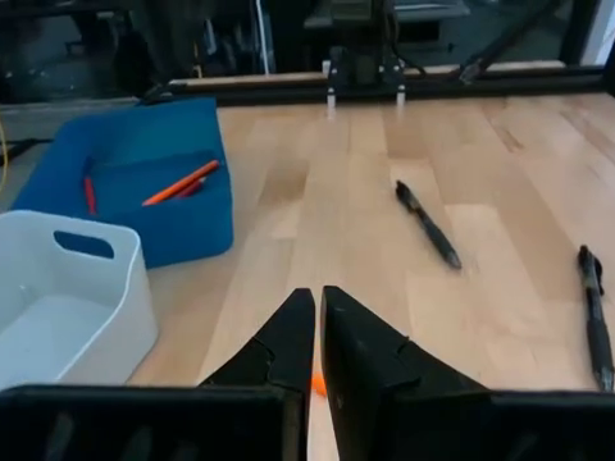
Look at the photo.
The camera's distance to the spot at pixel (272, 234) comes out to 39.3 cm.
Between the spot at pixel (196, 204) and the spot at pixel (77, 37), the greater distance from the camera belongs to the spot at pixel (77, 37).
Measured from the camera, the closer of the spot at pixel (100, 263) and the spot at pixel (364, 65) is the spot at pixel (100, 263).
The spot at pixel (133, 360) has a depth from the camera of 27.0 cm.
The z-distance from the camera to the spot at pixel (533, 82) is 64.9 cm.
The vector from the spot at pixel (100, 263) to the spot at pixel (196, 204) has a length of 8.6 cm.
